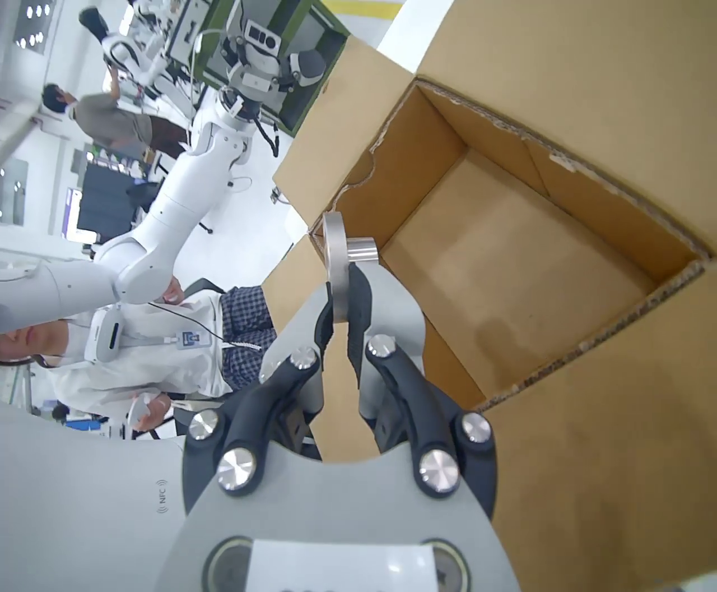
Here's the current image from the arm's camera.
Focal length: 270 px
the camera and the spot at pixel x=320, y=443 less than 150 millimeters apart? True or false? False.
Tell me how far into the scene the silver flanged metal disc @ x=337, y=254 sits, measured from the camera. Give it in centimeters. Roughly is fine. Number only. 12
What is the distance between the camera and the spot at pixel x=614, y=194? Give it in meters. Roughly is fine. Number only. 0.16
